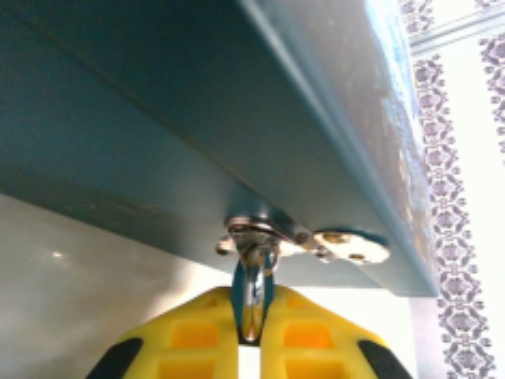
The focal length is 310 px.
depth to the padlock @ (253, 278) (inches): 2.8
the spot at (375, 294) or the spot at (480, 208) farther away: spot at (480, 208)
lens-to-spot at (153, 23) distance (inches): 1.2
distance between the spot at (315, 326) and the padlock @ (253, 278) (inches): 0.7
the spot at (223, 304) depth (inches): 3.2
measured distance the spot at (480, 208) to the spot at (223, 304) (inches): 24.5
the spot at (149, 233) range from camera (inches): 3.5
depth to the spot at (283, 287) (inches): 3.5
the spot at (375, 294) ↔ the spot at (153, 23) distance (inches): 14.4
